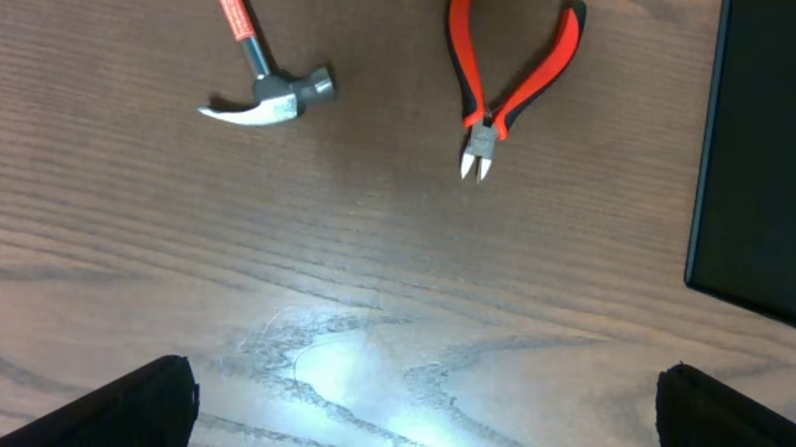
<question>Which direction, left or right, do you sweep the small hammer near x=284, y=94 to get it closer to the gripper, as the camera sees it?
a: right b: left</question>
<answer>a</answer>
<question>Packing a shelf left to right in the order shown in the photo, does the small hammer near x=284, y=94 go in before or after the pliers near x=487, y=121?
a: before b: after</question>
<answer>a</answer>
